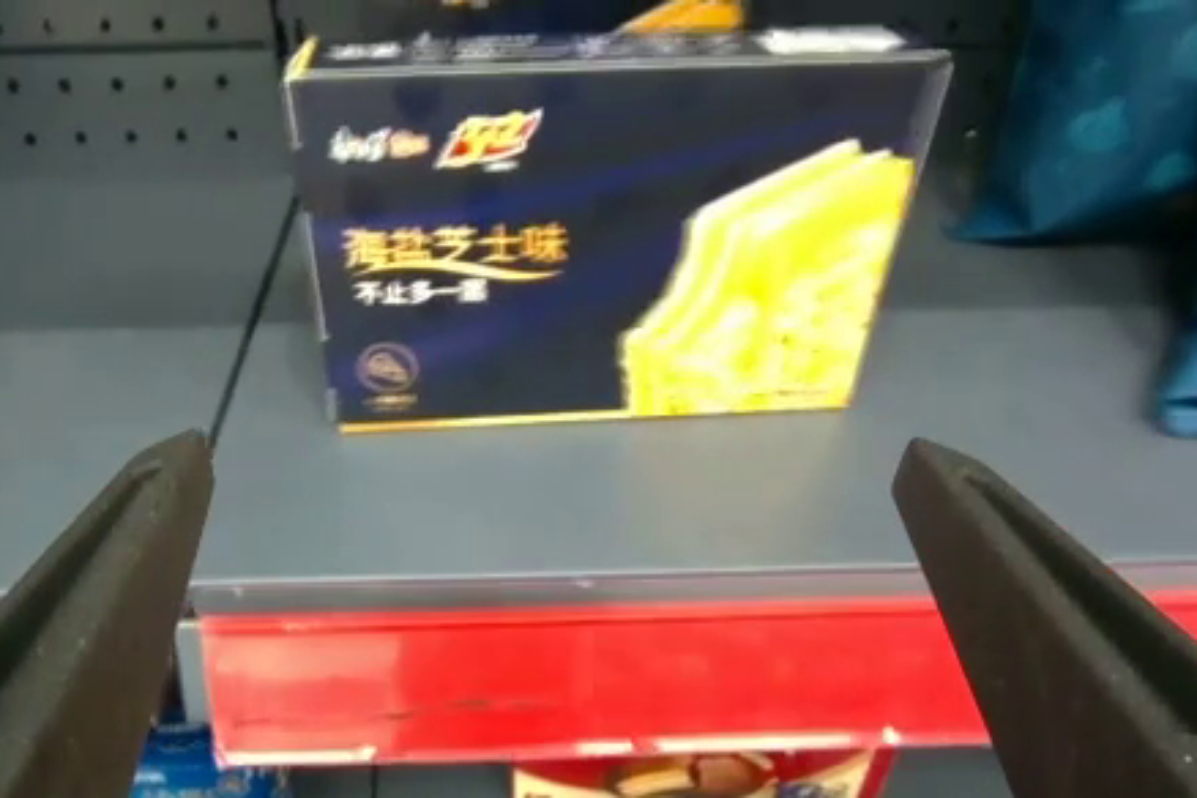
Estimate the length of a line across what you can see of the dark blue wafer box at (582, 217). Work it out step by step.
Actual span ≈ 16.4 cm
Endpoints: (308, 230), (911, 202)
Span in the image = √((911 - 308)² + (230 - 202)²) = 604 px
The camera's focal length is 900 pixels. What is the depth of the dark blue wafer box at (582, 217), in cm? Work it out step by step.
Distance from the camera = focal length · actual span / span in the image = 900 · 16.4 / 604 = 24.4 cm
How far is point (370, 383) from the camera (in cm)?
27.2
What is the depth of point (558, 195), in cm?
23.8
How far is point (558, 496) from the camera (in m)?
0.259
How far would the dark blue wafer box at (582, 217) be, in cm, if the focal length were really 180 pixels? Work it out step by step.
Distance from the camera = focal length · actual span / span in the image = 180 · 16.4 / 604 = 4.9 cm
